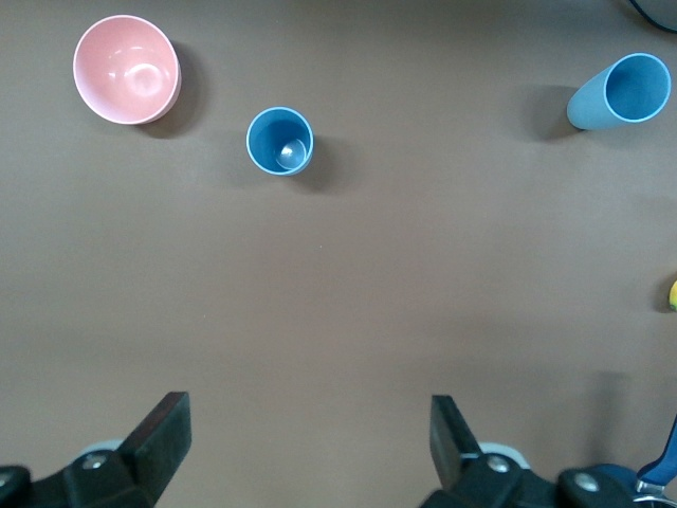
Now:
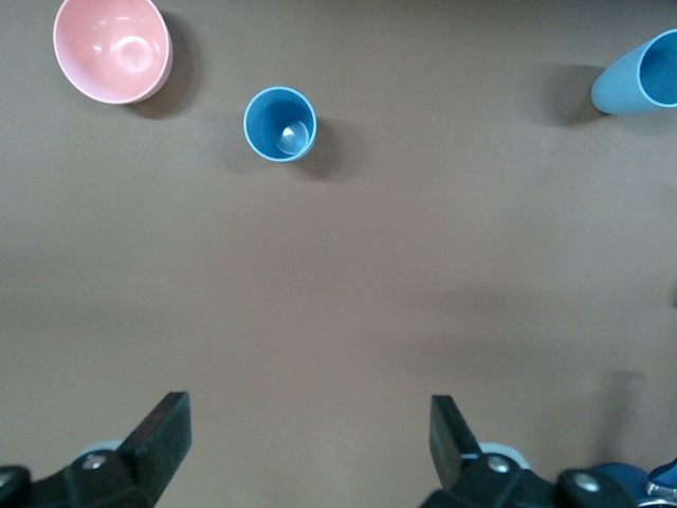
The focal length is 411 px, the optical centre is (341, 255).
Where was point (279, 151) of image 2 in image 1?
[279, 166]
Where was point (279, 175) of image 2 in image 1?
[279, 188]
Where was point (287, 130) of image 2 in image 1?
[286, 147]
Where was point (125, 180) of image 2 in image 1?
[134, 195]
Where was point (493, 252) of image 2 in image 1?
[481, 259]
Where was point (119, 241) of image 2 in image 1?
[127, 253]
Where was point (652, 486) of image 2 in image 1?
[641, 483]
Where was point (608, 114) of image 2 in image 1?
[583, 130]
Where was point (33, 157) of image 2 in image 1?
[49, 174]
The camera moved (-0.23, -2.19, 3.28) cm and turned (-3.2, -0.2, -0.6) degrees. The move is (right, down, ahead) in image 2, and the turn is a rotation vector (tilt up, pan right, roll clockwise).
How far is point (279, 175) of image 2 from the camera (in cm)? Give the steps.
Same point in image 1: (279, 188)
Lens distortion: small
With the camera's turn undone = (279, 188) rotated by (3.2, 0.2, 0.6) degrees = (281, 164)
Shift in y = 164 - 175 = -11 px
Pixels from centre = 164 - 255 = -91 px
Depth = (focal length · move down - pixels from centre · move ahead) / shift = (411 · (-2.19) - (-91) · 3.28) / (-11) = (-900.09 - (-298.48)) / (-11) = -601.61 / (-11) = 54.7 cm
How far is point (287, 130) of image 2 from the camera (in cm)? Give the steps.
Same point in image 1: (286, 147)
Lens distortion: small
With the camera's turn undone = (286, 147) rotated by (3.2, 0.2, 0.6) degrees = (288, 122)
Shift in y = 122 - 130 = -8 px, too small to triangulate
Estimated depth ≈ 54.7 cm
